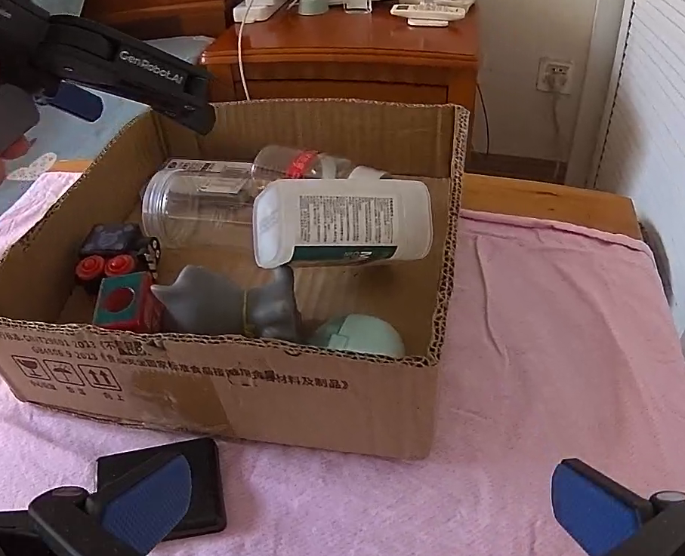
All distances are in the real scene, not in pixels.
Going straight from the point at (271, 222) to the point at (279, 279) covers 3 cm.
The vector from the point at (320, 210) to the point at (569, 104) has a length of 120 cm.
The point at (555, 278) is at a depth of 36 cm.
The distance between the lens and the point at (569, 104) is 126 cm.
In the depth comparison of the point at (264, 121) and the point at (320, 210), the closer one is the point at (320, 210).
